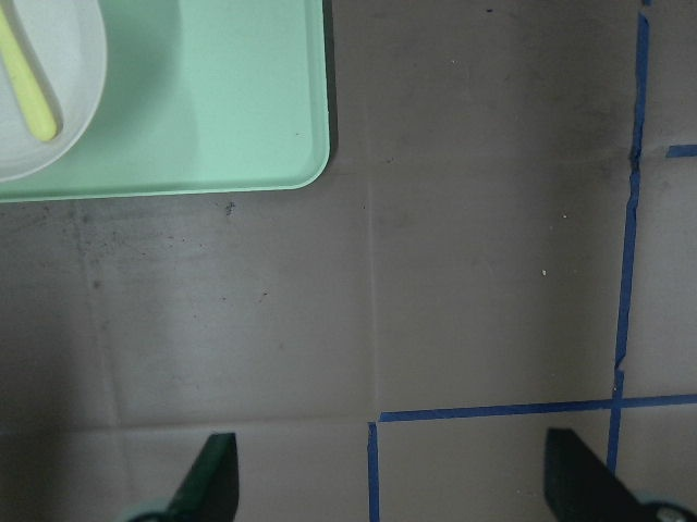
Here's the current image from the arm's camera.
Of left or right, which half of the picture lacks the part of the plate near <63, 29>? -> Right.
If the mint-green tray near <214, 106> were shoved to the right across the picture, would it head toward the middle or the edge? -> The middle.
